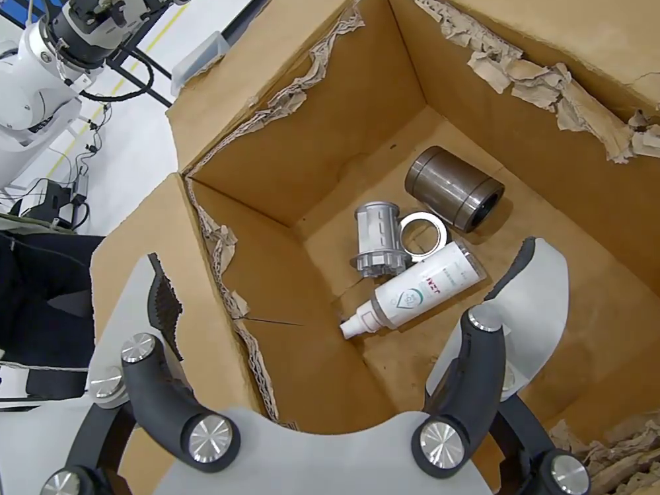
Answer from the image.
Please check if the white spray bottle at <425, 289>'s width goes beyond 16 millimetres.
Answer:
yes
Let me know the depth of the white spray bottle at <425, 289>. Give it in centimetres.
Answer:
It's roughly 27 centimetres from the lens.
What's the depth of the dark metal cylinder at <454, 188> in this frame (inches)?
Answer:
That's 11 inches.
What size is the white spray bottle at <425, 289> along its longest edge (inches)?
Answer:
Probably 5 inches.
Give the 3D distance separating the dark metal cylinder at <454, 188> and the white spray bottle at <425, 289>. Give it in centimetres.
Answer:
It comes to 9 centimetres.
